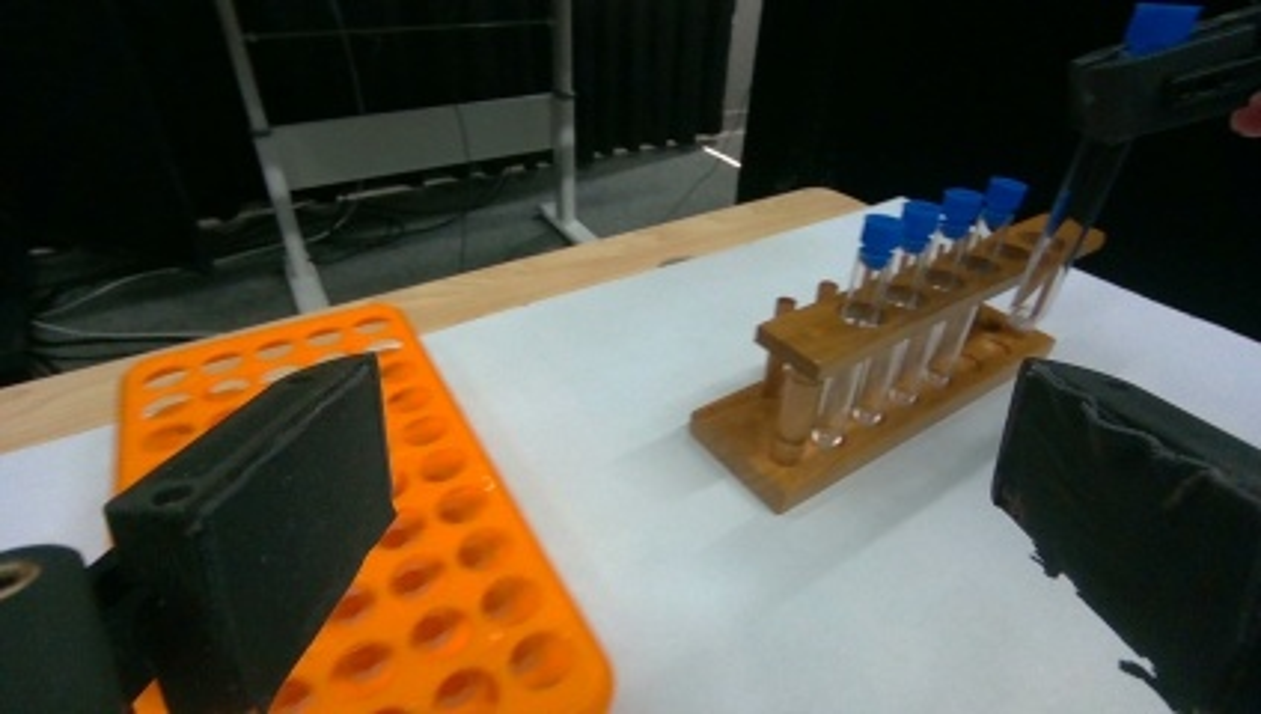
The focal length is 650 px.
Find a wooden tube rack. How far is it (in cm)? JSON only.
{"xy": [816, 346], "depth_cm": 25.7}
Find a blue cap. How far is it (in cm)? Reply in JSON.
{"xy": [1143, 37], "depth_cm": 20.3}
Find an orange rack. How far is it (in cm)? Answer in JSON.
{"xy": [456, 635], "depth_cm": 19.4}
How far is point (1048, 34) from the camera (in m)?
0.96
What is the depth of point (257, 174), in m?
1.91
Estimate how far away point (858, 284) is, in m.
0.28
